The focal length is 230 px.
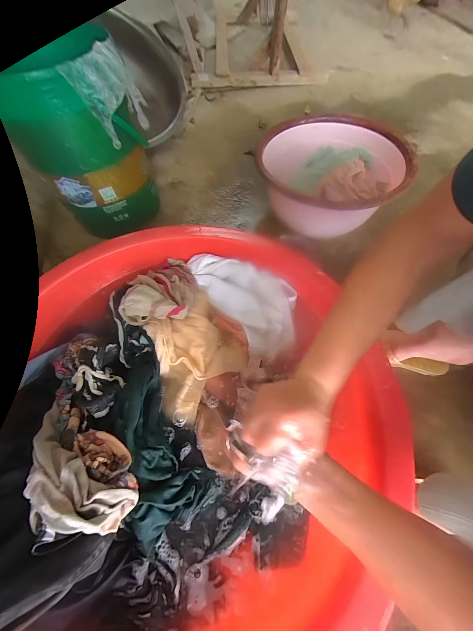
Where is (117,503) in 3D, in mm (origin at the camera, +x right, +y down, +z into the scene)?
(-136, 215, 259)

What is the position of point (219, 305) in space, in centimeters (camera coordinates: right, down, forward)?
(-3.5, -2.1, 46.8)

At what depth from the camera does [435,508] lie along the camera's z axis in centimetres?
18.1

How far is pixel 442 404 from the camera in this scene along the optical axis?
1.583 feet

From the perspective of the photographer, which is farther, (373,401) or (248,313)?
(248,313)

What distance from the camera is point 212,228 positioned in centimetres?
49.7

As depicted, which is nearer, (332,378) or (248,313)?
(332,378)

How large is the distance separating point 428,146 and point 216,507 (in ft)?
4.346

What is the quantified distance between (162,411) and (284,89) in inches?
58.76

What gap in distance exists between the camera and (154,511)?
288 mm

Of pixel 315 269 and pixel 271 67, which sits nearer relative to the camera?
pixel 315 269

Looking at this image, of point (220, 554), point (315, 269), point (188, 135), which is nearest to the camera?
point (220, 554)

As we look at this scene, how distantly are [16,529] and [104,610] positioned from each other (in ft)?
0.487

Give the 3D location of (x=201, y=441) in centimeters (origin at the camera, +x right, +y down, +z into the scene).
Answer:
(-5.6, 20.0, 36.0)

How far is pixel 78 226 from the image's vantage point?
686 mm

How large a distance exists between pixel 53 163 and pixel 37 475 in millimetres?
588

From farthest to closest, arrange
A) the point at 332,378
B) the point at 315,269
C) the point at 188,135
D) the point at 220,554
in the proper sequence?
the point at 188,135 > the point at 315,269 > the point at 220,554 > the point at 332,378

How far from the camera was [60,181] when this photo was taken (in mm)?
522

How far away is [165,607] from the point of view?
288 millimetres

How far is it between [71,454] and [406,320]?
438 millimetres

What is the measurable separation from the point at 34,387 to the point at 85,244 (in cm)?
48.3

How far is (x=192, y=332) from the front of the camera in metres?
0.434

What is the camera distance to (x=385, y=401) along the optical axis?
0.342m
